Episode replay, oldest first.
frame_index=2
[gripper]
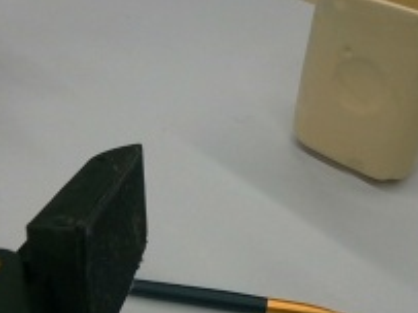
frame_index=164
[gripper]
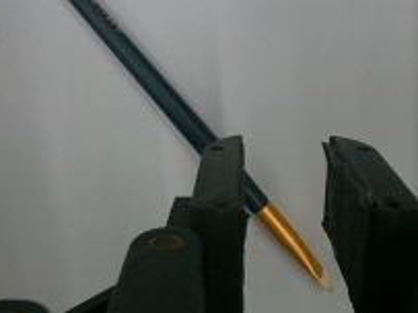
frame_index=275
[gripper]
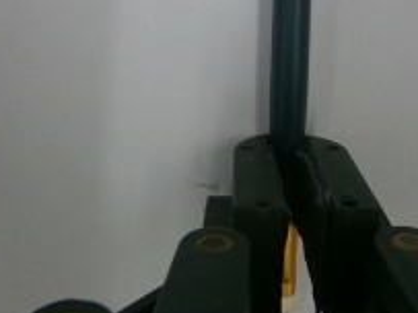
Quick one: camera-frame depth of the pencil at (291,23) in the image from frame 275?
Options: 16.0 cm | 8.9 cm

8.9 cm

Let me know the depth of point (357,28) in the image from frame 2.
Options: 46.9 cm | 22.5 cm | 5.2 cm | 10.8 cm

22.5 cm

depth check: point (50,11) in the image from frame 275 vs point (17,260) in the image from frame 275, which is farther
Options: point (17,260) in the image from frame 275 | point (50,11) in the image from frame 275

point (17,260) in the image from frame 275

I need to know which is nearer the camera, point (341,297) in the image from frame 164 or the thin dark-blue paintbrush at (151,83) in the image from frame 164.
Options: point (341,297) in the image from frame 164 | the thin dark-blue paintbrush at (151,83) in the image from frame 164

the thin dark-blue paintbrush at (151,83) in the image from frame 164

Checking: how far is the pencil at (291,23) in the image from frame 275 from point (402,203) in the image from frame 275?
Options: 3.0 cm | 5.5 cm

5.5 cm

